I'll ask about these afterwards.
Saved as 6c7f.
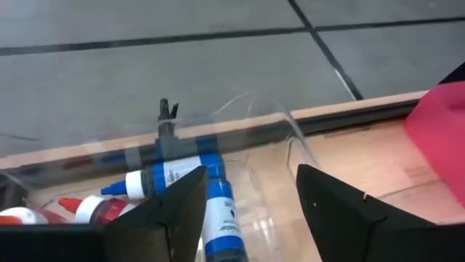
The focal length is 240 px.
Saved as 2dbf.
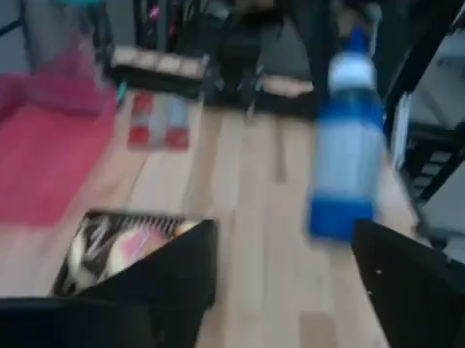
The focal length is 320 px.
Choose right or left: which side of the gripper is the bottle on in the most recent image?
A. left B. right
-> B. right
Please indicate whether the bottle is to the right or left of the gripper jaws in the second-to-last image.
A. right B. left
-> B. left
